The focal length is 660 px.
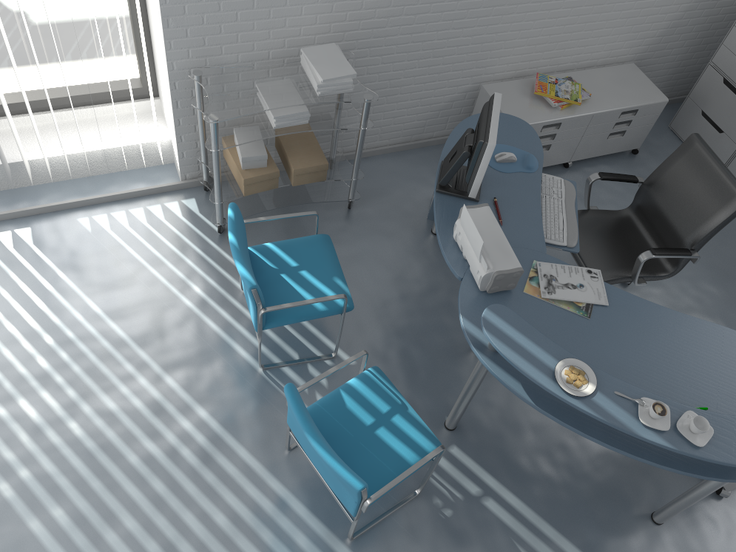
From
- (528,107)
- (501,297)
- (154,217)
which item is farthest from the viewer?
(528,107)

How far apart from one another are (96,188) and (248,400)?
65.4 inches

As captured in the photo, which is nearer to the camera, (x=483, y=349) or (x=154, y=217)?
(x=483, y=349)

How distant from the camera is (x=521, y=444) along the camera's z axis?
10.6 ft

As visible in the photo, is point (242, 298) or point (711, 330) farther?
point (242, 298)

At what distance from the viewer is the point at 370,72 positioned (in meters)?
3.83

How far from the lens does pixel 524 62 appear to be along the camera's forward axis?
4242 mm

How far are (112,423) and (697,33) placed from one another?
458 centimetres

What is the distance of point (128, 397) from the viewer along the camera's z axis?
3101 millimetres

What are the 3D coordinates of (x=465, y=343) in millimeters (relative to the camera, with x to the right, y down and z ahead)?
(528, 368, 3549)

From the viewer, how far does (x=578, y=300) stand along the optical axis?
2842mm

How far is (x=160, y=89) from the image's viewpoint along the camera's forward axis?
3836mm

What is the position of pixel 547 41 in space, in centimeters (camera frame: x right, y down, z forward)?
(114, -149, 418)

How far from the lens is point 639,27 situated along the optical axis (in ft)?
14.4

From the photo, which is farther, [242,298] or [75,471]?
[242,298]

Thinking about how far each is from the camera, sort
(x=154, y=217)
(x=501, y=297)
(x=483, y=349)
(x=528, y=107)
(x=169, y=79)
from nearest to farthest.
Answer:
(x=483, y=349) → (x=501, y=297) → (x=169, y=79) → (x=154, y=217) → (x=528, y=107)

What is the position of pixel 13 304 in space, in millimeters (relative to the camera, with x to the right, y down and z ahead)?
(-1793, 142, 3317)

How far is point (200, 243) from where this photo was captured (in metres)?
3.71

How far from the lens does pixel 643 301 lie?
2.90 m

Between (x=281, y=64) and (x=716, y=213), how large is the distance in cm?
233

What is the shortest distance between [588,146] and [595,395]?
2.51 meters

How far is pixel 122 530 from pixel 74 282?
135cm

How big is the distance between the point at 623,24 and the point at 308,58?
2.29 meters
